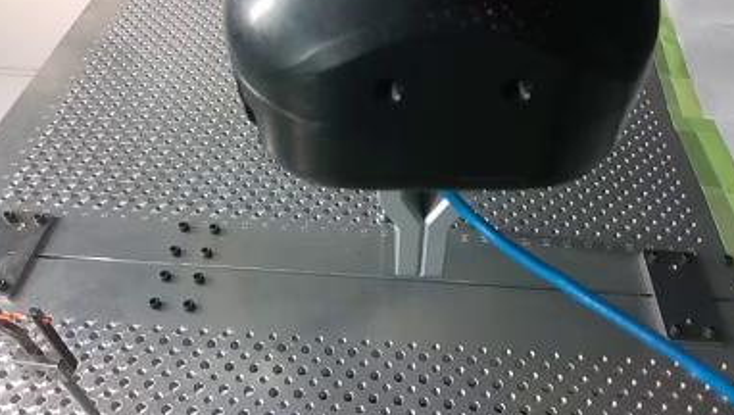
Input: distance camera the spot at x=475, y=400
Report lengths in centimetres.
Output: Roughly 45.7 centimetres from the viewpoint.
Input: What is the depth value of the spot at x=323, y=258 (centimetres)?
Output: It's roughly 55.5 centimetres from the lens.
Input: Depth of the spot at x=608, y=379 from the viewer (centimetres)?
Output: 47.0 centimetres, roughly.
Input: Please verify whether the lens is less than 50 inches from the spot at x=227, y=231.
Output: Yes.
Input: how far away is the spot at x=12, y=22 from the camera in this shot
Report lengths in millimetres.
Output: About 1744 millimetres.
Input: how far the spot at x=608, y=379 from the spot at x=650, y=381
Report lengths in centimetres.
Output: 3.4 centimetres
